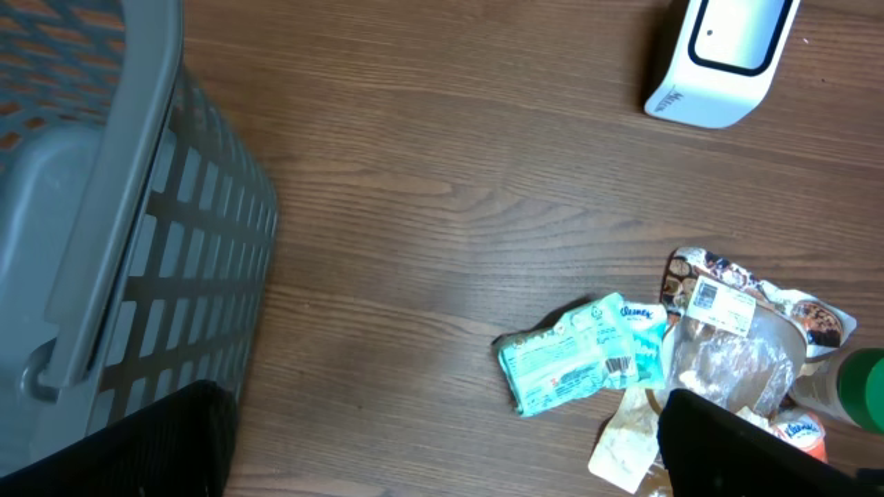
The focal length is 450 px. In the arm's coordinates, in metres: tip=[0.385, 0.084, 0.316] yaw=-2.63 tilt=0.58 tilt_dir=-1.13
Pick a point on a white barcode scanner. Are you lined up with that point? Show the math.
White barcode scanner: pixel (713, 84)
Going straight down, the gripper lands at: (425, 327)
Gap right in the image ≈ 0.242 m
Gap up in the image ≈ 0.210 m
Image right, in the arm's axes = (cos(yaw), sin(yaw)) = (cos(-2.63), sin(-2.63)) = (-0.872, -0.490)
Image up, in the arm's axes = (-sin(yaw), cos(yaw)) = (0.490, -0.872)
Move = gap right · image right + gap up · image up = 0.242 · (-0.872, -0.490) + 0.210 · (0.490, -0.872) = (-0.108, -0.302) m
Target = tip + move = (0.385, 0.084) + (-0.108, -0.302) = (0.277, -0.218) m
Distance to move = √((-0.108)² + (-0.302)²) = 0.321 m
Lined up (within 0.02 m)? 0.321 ≥ 0.02, so no
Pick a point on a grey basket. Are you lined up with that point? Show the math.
Grey basket: pixel (140, 198)
Going straight down, the gripper lands at: (425, 327)
Gap right in the image ≈ -0.103 m
Gap up in the image ≈ 0.058 m
Image right, in the arm's axes = (cos(yaw), sin(yaw)) = (cos(-2.63), sin(-2.63)) = (-0.872, -0.490)
Image up, in the arm's axes = (-sin(yaw), cos(yaw)) = (0.490, -0.872)
Move = gap right · image right + gap up · image up = -0.103 · (-0.872, -0.490) + 0.058 · (0.490, -0.872) = (0.118, 0.000) m
Target = tip + move = (0.385, 0.084) + (0.118, 0.000) = (0.503, 0.084) m
Distance to move = √(0.118² + 0.000²) = 0.118 m
Lined up (within 0.02 m)? 0.118 ≥ 0.02, so no
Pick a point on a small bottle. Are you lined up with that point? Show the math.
Small bottle: pixel (843, 391)
Going straight down, the gripper lands at: (425, 327)
Gap right in the image ≈ 0.331 m
Gap up in the image ≈ -0.045 m
Image right, in the arm's axes = (cos(yaw), sin(yaw)) = (cos(-2.63), sin(-2.63)) = (-0.872, -0.490)
Image up, in the arm's axes = (-sin(yaw), cos(yaw)) = (0.490, -0.872)
Move = gap right · image right + gap up · image up = 0.331 · (-0.872, -0.490) + (-0.045) · (0.490, -0.872) = (-0.311, -0.123) m
Target = tip + move = (0.385, 0.084) + (-0.311, -0.123) = (0.074, -0.039) m
Distance to move = √((-0.311)² + (-0.123)²) = 0.334 m
Lined up (within 0.02 m)? 0.334 ≥ 0.02, so no
